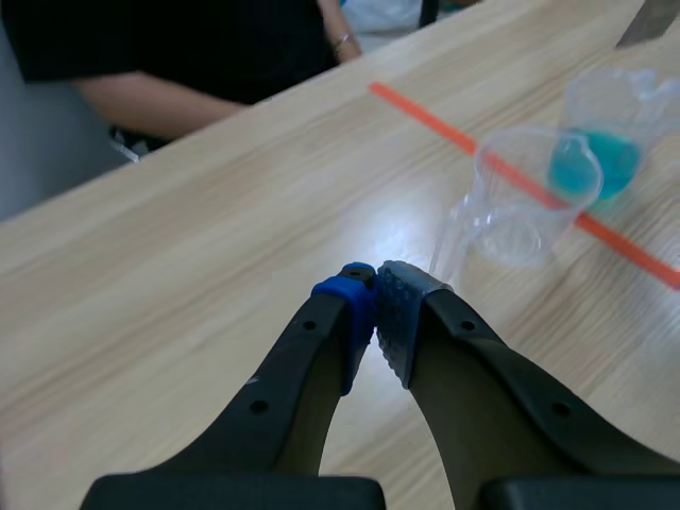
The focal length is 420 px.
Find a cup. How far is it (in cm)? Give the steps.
Position in the image: (617, 106)
Opposite edges: (599, 68), (647, 153)
Size in pixels = √((647 − 599)² + (153 − 68)²) = 98 px
True size ≈ 9.3 cm
Depth = focal length × true size / size in pixels = 420 × 9.3 / 98 = 39.9 cm
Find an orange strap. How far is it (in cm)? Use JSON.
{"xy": [650, 265], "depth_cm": 36.3}
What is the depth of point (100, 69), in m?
0.55
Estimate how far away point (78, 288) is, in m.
0.38
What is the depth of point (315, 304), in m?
0.09
